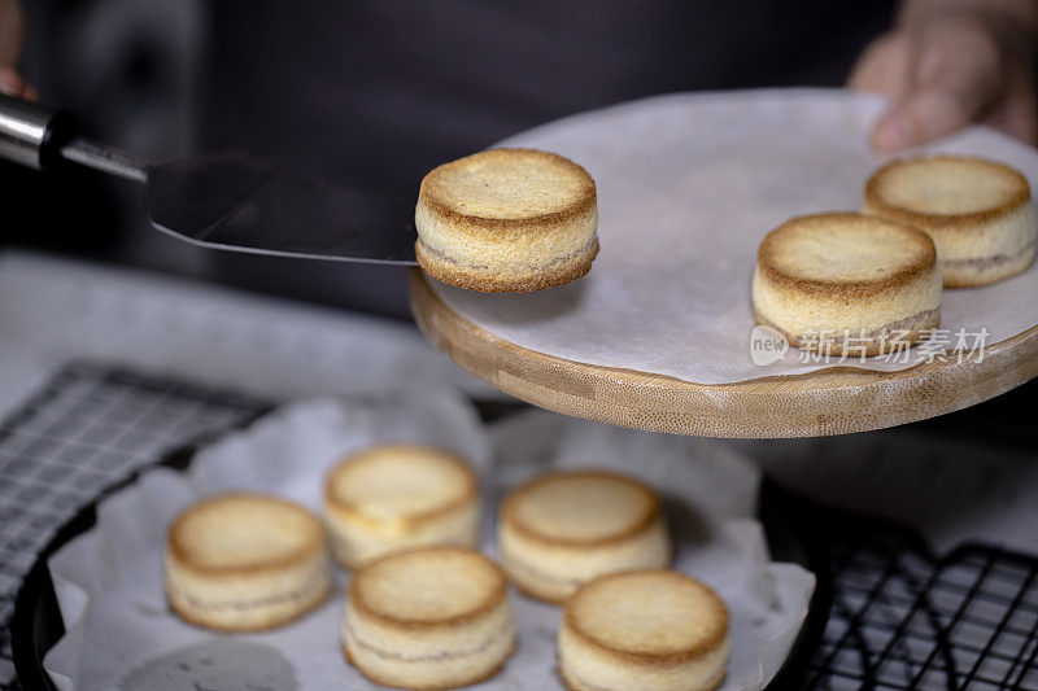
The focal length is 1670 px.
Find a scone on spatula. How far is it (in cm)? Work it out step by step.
Location: (507, 221)
Endpoints: (415, 226), (597, 217)
Size in pixels = sqrt((597 - 415)^2 + (226 - 217)^2) = 182 px
Actual size ≈ 5.9 cm
Distance from the camera = focal length * actual size / size in pixels = 1670 * 5.9 / 182 = 54.1 cm
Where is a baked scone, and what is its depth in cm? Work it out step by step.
Location: (847, 283)
Endpoints: (754, 278), (940, 289)
Size in pixels = sqrt((940 - 754)^2 + (289 - 278)^2) = 186 px
Actual size ≈ 6.0 cm
Distance from the camera = focal length * actual size / size in pixels = 1670 * 6.0 / 186 = 53.9 cm
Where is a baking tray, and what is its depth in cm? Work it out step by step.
Location: (51, 629)
Endpoints: (18, 597), (823, 590)
Size in pixels = sqrt((823 - 18)^2 + (597 - 590)^2) = 805 px
Actual size ≈ 28.8 cm
Distance from the camera = focal length * actual size / size in pixels = 1670 * 28.8 / 805 = 59.7 cm
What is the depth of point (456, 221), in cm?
53.7
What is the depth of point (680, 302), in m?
0.577
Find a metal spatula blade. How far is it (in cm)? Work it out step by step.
Location: (277, 213)
Endpoints: (147, 189), (414, 234)
Size in pixels = sqrt((414 - 147)^2 + (234 - 189)^2) = 271 px
Actual size ≈ 9.2 cm
Distance from the camera = focal length * actual size / size in pixels = 1670 * 9.2 / 271 = 56.7 cm
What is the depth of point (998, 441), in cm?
70.5
